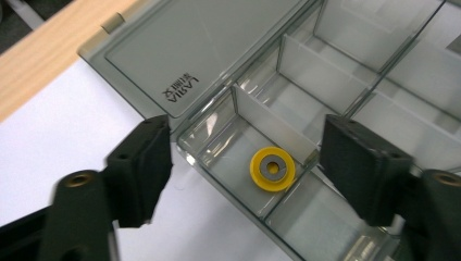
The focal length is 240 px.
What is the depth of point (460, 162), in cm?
12.8
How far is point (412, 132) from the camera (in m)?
0.136
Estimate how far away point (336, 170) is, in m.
0.095
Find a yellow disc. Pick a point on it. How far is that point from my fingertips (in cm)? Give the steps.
Where the fingertips would meet: pixel (250, 146), depth ≈ 11.4 cm
Yellow disc: pixel (271, 186), depth ≈ 15.3 cm
Ahead = object depth - fingertip depth = 15.3 - 11.4 = 3.9 cm
Right of the fingertips ≈ 1.7 cm
Down from the fingertips ≈ 2.9 cm
Total distance = sqrt(ahead^2 + right^2 + down^2) = sqrt(3.9^2 + 1.7^2 + 2.9^2) = 5.1 cm
